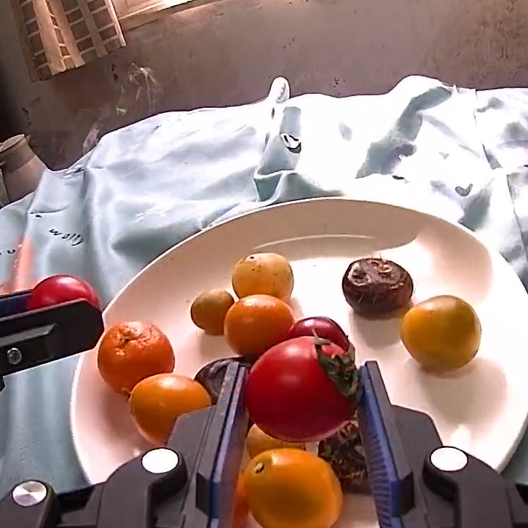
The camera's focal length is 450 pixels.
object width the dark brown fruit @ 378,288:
0.041 m
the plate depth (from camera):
0.193 m
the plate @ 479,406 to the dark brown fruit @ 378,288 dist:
0.089 m
